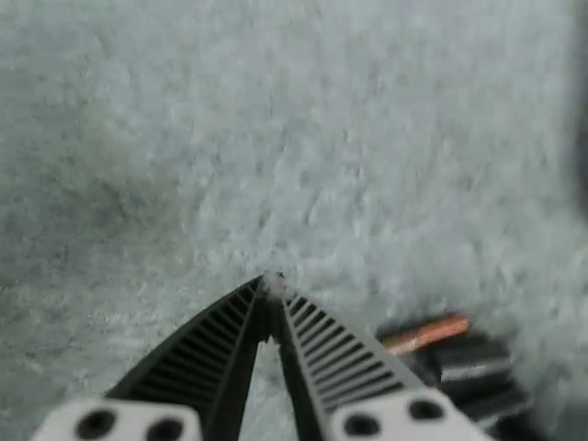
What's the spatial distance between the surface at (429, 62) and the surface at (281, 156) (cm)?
roughly 10 cm
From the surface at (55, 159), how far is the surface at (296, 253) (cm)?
roughly 15 cm
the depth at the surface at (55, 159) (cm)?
roughly 24 cm
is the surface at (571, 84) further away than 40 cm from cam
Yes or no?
no
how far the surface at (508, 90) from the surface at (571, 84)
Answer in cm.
roughly 3 cm
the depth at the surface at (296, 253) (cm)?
roughly 22 cm
